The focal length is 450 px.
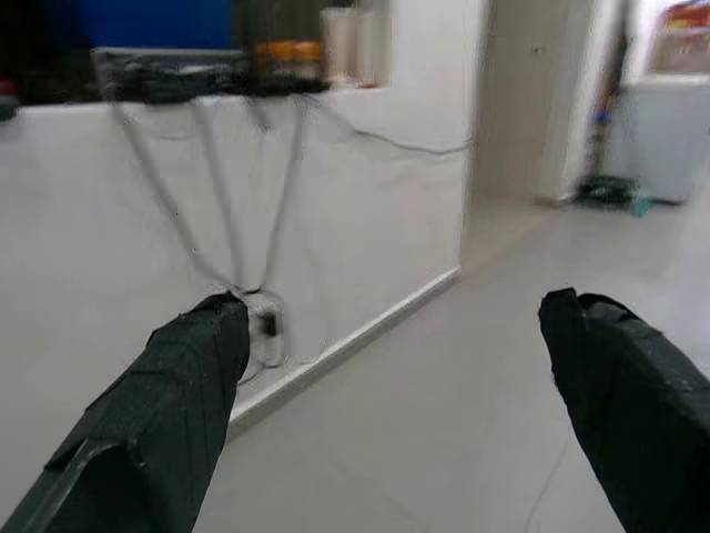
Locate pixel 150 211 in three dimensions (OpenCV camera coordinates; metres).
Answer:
(-0.369, -0.090, 0.801)

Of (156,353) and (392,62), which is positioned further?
(392,62)

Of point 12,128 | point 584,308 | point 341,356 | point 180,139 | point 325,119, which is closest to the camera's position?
point 584,308

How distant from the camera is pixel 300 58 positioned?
1.027 m

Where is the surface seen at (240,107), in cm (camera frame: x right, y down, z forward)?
(-22.9, -30.2, 87.8)

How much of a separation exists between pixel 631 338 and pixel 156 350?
0.082m

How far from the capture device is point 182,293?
0.901 metres

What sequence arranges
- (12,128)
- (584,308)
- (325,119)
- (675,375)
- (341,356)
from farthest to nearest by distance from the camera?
(341,356), (325,119), (12,128), (584,308), (675,375)

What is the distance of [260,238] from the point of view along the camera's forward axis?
1008 millimetres

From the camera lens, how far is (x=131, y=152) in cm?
74.7

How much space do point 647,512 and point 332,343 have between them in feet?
4.220

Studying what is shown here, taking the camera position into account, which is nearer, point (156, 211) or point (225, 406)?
point (225, 406)

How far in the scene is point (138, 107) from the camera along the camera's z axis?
0.734 metres

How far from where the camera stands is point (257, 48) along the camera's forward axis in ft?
3.310

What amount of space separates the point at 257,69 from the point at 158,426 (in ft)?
3.421

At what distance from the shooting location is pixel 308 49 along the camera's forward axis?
40.97 inches

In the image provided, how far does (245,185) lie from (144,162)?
21.5 centimetres

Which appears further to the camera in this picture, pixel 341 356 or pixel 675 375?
pixel 341 356

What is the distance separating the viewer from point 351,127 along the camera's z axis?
1.126 m

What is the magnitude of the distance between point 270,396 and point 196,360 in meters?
1.176

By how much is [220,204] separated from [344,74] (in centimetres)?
47.5

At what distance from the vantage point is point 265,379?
3.791 ft

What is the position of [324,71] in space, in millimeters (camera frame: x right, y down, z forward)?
(-78, -447, 1058)
